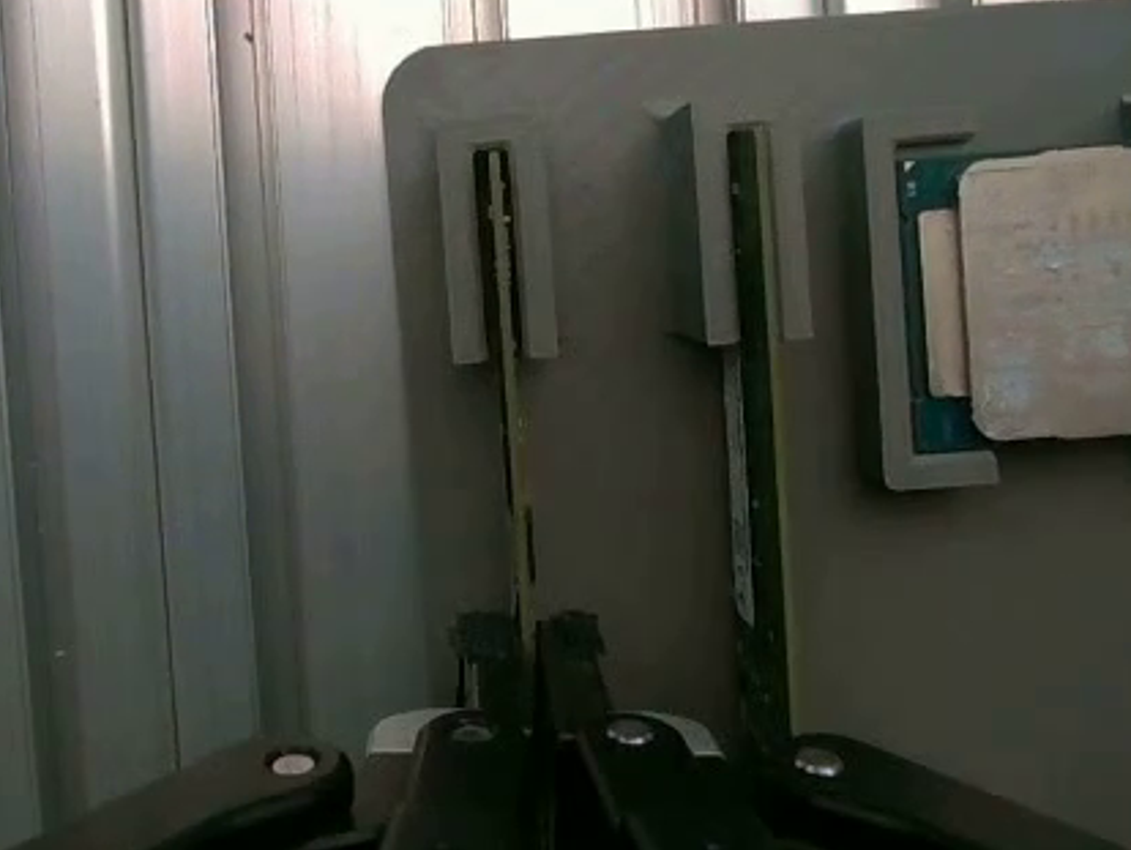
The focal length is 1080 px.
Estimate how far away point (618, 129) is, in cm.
17.3
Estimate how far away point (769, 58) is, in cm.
17.3
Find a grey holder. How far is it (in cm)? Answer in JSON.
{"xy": [1014, 654], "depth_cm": 17.5}
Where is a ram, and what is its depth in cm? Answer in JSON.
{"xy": [509, 356], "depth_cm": 15.0}
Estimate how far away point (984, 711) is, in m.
0.175
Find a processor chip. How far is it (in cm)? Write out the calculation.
Location: (1088, 291)
Edges: (1094, 149), (1110, 436)
Span in pixels = sqrt((1110 - 1094)^2 + (436 - 149)^2) = 287 px
True span: about 4.3 cm
Distance = focal length * true span / span in pixels = 1080 * 4.3 / 287 = 16.2 cm
